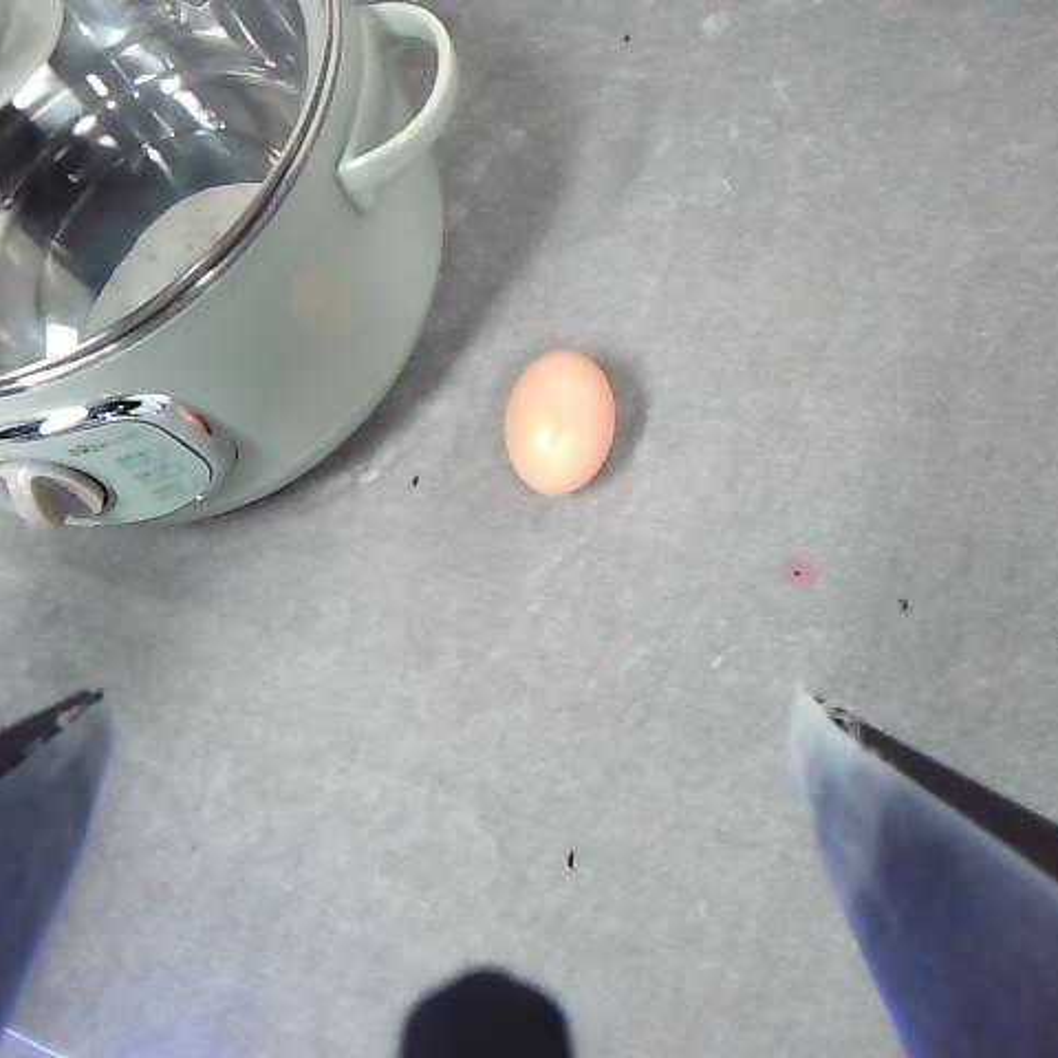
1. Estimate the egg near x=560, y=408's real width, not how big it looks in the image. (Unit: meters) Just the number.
0.041
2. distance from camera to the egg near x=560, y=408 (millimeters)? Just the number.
370
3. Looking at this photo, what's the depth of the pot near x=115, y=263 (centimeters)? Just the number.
45.8
